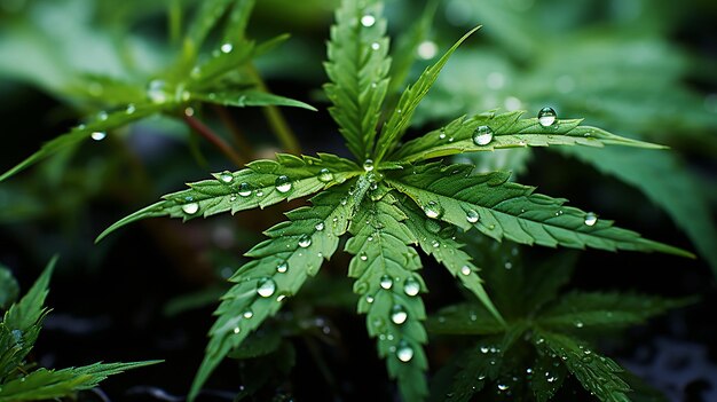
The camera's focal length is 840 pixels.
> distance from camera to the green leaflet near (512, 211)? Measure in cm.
15.2 cm.
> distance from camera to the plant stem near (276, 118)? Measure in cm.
20.0 cm.
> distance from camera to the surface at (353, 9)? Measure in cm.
17.5 cm.
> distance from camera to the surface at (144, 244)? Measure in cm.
23.4 cm.
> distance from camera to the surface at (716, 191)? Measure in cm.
23.0 cm.
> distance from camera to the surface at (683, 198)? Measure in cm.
19.6 cm.
